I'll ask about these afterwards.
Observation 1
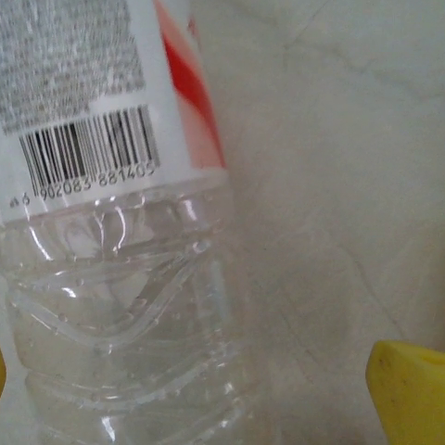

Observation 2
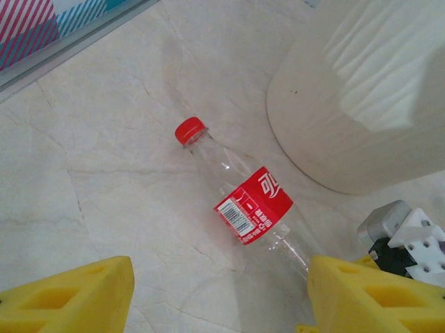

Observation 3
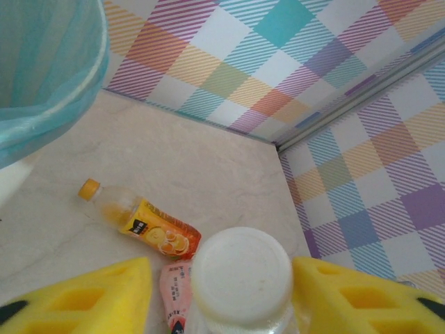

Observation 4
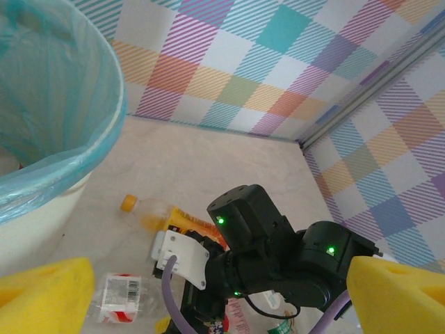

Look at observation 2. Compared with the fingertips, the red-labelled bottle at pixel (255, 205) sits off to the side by 31 millimetres right.
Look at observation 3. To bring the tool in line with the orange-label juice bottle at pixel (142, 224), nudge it left.
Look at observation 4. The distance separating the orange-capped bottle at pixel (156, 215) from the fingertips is 399 millimetres.
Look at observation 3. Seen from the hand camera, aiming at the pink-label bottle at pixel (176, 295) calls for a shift down.
